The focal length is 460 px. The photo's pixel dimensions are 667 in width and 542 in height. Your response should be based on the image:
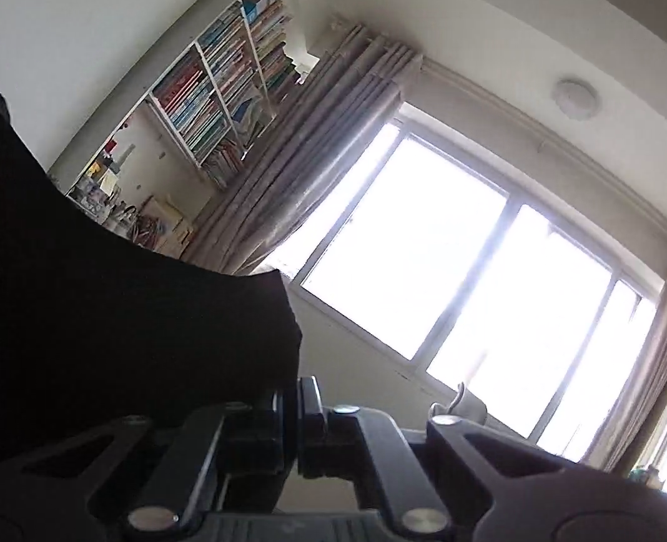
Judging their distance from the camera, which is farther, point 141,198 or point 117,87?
point 141,198

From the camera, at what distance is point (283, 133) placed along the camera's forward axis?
8.142 ft

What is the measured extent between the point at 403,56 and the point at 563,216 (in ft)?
4.428

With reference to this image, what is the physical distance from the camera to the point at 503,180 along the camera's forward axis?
8.631ft

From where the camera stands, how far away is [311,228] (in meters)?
2.597

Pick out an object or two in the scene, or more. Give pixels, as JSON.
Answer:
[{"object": "black garment", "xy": [36, 297]}]

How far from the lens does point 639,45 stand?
1311mm

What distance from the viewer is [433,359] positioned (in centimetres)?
242.8

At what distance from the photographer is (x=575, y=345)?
7.921 ft

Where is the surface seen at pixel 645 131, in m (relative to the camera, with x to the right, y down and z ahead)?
(1.622, -0.706, 1.913)

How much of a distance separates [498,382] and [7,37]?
265.6 cm

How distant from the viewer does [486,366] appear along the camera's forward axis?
2.413 m

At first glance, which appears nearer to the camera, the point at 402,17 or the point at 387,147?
the point at 402,17

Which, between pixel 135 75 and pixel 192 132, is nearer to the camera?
pixel 135 75

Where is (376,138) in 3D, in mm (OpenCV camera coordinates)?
(263, -788, 2687)

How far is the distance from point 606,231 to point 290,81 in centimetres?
202.2

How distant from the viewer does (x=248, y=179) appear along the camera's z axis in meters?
2.448

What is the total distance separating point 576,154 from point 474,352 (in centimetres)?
131.4
